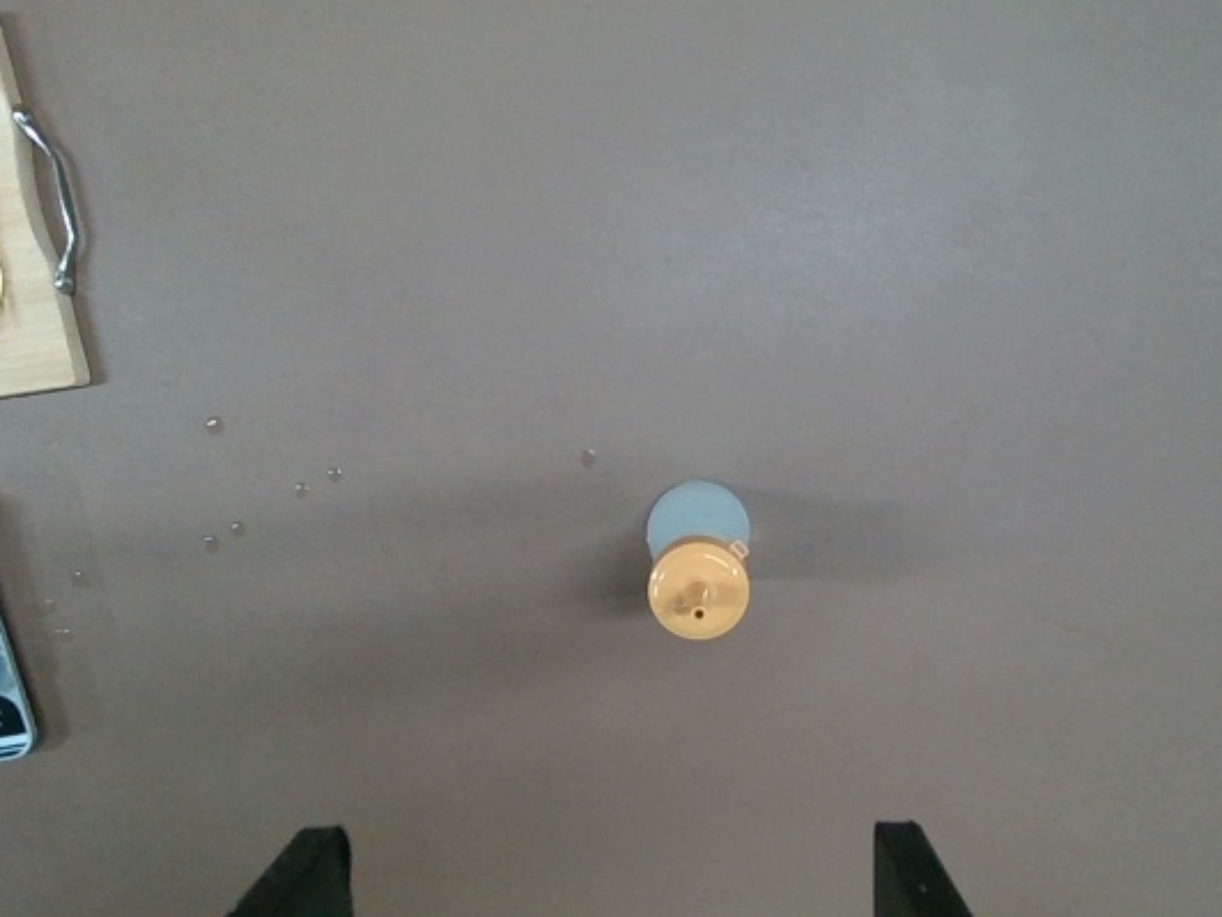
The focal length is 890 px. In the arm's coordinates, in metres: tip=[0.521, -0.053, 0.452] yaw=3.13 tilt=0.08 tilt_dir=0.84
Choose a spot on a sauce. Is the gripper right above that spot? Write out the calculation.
Sauce: at (697, 559)
Where the gripper would land: (686, 481)
Gap right in the image ≈ 0.009 m
Gap up in the image ≈ -0.016 m
Image right, in the arm's axes = (cos(yaw), sin(yaw)) = (cos(3.13), sin(3.13)) = (-1.000, 0.012)
Image up, in the arm's axes = (-sin(yaw), cos(yaw)) = (-0.012, -1.000)
Move = gap right × image right + gap up × image up = 0.009 × (-1.000, 0.012) + (-0.016) × (-0.012, -1.000) = (-0.009, 0.016) m
Target = tip + move = (0.521, -0.053) + (-0.009, 0.016) = (0.512, -0.037) m
Distance to move = √((-0.009)² + 0.016²) = 0.018 m
Lined up (within 0.02 m)? 0.018 < 0.02, so yes
